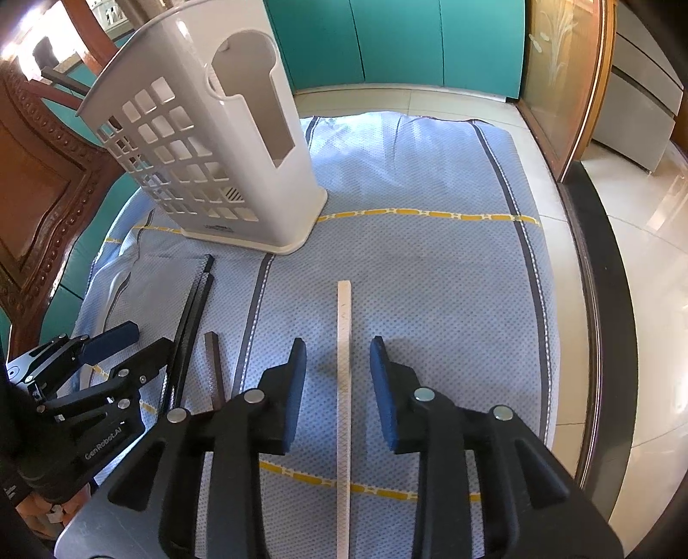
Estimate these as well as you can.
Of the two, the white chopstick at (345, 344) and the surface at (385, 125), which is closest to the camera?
The closer one is the white chopstick at (345, 344).

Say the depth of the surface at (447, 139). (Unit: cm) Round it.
It's about 19 cm away.

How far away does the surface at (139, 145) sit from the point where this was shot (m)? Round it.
Close to 0.11 m.

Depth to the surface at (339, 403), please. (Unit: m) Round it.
0.12 m or so.

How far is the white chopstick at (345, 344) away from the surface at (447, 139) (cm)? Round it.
It's about 19 cm.

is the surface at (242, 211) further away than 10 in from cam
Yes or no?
No.

